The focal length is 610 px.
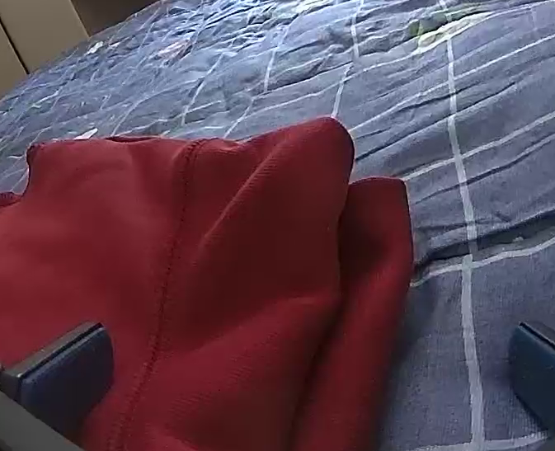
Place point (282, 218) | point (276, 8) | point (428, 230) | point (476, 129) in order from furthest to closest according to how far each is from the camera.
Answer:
1. point (276, 8)
2. point (476, 129)
3. point (428, 230)
4. point (282, 218)

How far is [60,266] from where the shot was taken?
19.4cm

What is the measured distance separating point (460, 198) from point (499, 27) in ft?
0.482

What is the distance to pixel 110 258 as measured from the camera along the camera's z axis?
0.185m

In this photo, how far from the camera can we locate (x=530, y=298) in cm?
15.8

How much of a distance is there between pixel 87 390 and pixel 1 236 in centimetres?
12.1

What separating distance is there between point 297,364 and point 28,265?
0.111m

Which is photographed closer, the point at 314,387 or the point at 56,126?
the point at 314,387

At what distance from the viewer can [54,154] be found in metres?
0.245

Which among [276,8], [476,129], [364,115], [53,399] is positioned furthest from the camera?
[276,8]

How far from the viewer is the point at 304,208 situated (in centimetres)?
16.3

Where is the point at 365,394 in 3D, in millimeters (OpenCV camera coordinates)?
(19, 38, 134)

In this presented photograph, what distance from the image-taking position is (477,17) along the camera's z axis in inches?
13.49

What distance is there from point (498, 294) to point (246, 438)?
8.4 centimetres

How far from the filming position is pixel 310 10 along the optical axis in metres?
0.561

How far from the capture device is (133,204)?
198mm

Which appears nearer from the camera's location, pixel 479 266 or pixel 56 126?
pixel 479 266

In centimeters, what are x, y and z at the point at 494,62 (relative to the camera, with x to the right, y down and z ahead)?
(10.4, -7.8, 27.6)

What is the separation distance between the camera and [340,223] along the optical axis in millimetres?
170

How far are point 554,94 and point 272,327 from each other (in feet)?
0.523

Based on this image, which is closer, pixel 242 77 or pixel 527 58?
pixel 527 58

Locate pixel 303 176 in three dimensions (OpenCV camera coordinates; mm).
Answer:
(7, -13, 166)

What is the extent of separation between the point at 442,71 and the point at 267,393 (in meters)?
0.220
